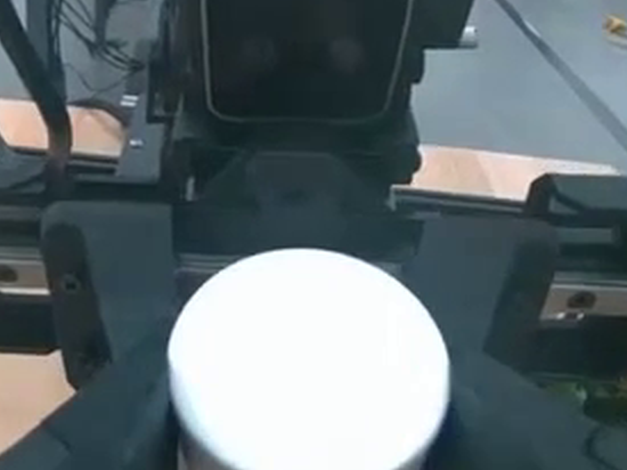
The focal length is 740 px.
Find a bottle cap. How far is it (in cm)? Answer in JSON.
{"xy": [306, 347], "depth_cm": 9.3}
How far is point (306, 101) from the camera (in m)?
0.18
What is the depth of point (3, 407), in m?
0.41
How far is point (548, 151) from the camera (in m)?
2.67
